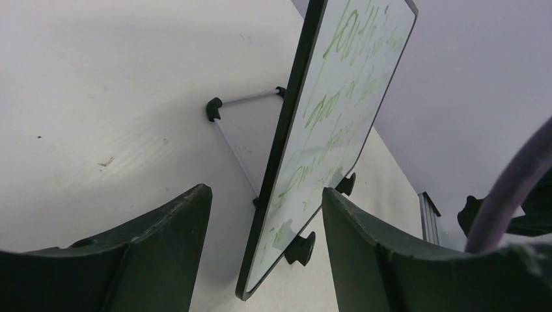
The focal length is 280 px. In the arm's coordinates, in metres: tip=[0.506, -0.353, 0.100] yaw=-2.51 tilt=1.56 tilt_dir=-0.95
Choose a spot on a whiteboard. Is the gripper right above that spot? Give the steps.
Whiteboard: pixel (345, 62)
Spot straight below the gripper: (264, 191)
Gap right in the image ≈ 0.004 m
Gap up in the image ≈ 0.063 m
Image right, in the arm's axes = (cos(yaw), sin(yaw)) = (cos(-2.51), sin(-2.51)) = (-0.807, -0.590)
Image up, in the arm's axes = (-sin(yaw), cos(yaw)) = (0.590, -0.807)
Move = gap right × image right + gap up × image up = 0.004 × (-0.807, -0.590) + 0.063 × (0.590, -0.807) = (0.034, -0.053) m
Target = tip + move = (0.506, -0.353) + (0.034, -0.053) = (0.540, -0.406) m
Length of the move = √(0.034² + (-0.053)²) = 0.063 m
Lined up (within 0.02 m)? 0.063 ≥ 0.02, so no
